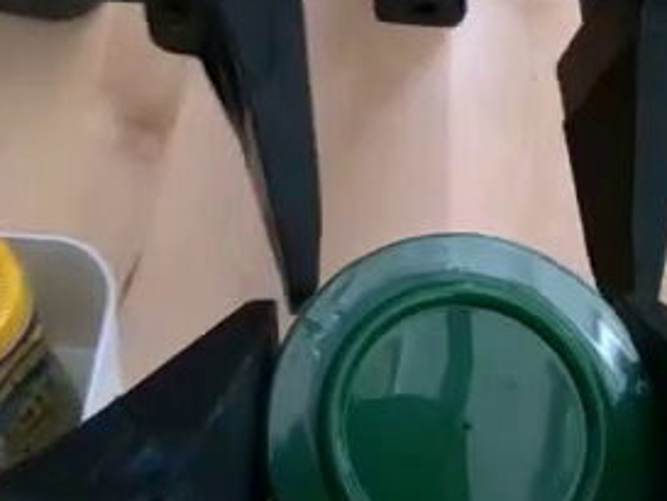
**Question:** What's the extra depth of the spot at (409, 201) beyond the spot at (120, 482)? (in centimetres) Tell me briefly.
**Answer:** Roughly 33.0 cm.

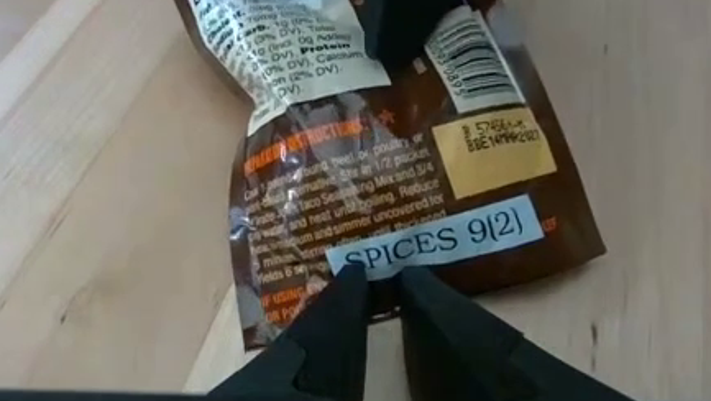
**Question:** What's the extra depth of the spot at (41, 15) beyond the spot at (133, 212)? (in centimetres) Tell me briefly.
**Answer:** Roughly 3.0 cm.

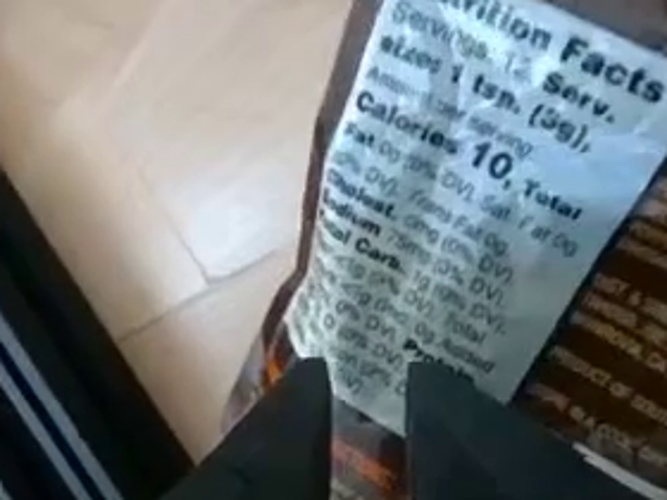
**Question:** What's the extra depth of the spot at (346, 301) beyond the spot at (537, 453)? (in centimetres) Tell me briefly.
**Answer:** Roughly 3.7 cm.

